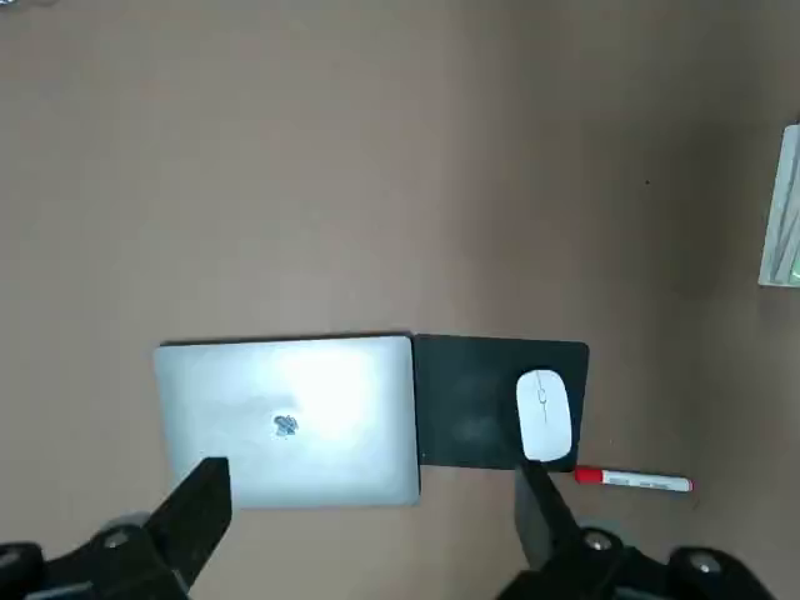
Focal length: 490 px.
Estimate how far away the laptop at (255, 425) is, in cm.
59.4
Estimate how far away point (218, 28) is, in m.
0.517
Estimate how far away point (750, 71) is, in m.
0.512
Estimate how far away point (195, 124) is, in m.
0.533
